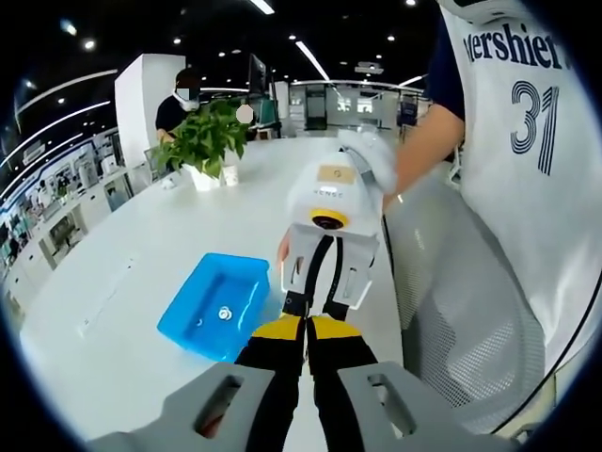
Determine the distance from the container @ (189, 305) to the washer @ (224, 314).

59 mm.

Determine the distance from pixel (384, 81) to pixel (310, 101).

2369 mm.

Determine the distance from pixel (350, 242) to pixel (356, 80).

6364 mm.

